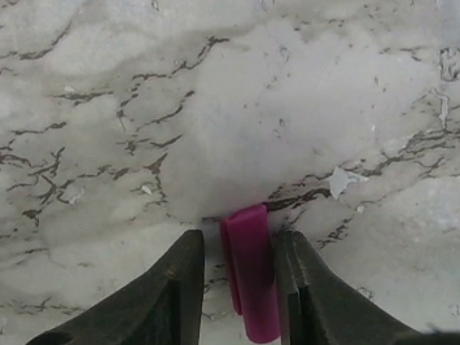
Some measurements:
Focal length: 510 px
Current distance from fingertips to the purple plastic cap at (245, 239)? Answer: 0.003m.
